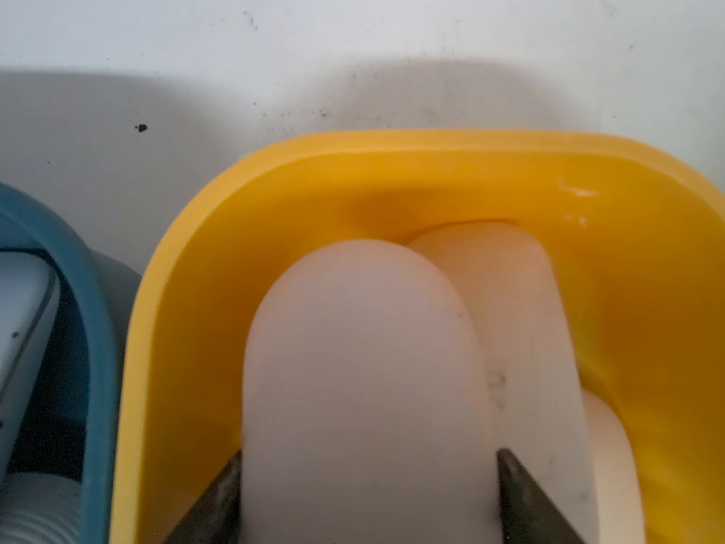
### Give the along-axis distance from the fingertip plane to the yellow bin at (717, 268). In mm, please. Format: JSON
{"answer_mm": 33}

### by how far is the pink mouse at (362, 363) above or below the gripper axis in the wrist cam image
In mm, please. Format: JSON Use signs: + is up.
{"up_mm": 33}

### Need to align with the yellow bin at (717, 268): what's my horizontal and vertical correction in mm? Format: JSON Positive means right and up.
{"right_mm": 97, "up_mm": 35}

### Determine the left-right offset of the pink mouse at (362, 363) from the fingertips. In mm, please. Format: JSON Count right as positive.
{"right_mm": -3}

